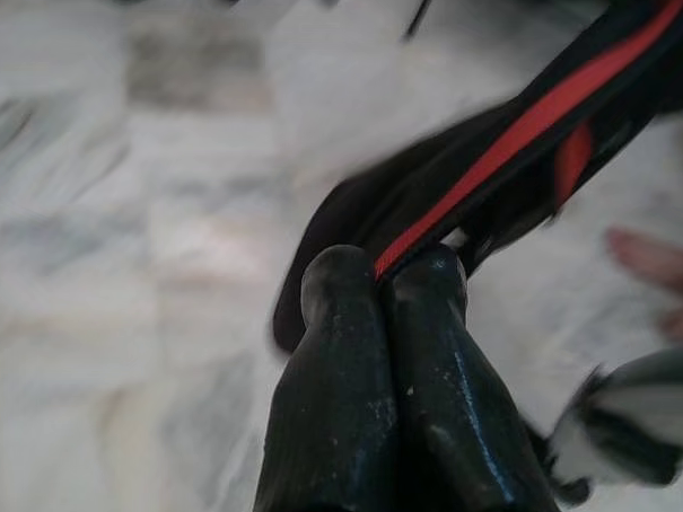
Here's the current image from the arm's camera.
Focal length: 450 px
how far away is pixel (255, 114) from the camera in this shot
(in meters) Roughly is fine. 0.96 meters
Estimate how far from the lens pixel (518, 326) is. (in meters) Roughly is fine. 0.82 meters
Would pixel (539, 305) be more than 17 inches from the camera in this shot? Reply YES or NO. YES
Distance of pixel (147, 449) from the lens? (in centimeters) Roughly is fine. 67 centimeters
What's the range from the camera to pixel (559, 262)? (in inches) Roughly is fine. 35 inches
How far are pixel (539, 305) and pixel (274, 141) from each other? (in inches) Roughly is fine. 24 inches
